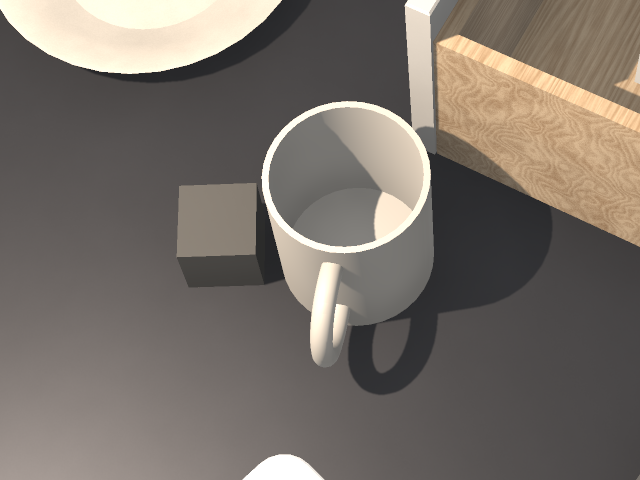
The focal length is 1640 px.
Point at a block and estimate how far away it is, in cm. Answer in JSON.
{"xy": [221, 235], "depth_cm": 76.6}
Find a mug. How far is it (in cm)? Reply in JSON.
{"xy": [347, 202], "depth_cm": 80.4}
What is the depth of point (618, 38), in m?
0.816
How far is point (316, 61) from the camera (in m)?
0.843
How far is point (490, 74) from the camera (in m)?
0.704
